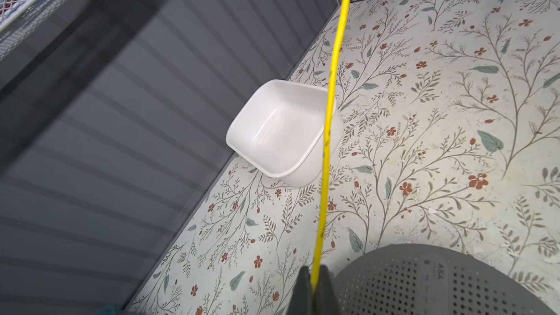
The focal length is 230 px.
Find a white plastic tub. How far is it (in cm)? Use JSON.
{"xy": [275, 132], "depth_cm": 49.4}
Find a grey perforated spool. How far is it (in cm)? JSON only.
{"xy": [422, 298], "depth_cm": 17.2}
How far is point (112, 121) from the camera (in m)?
0.411
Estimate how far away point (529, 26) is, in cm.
31.0
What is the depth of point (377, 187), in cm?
30.9
